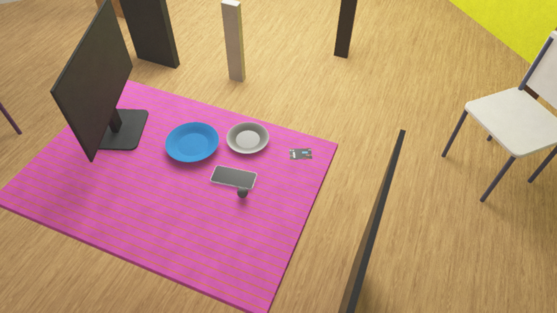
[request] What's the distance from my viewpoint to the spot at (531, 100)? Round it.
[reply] Looks like 2.4 m.
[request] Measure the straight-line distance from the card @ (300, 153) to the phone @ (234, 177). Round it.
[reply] It comes to 0.3 m.
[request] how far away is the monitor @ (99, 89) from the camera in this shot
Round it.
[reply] Around 1.4 m.
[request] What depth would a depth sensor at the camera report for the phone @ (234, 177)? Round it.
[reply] Estimated at 1.5 m.
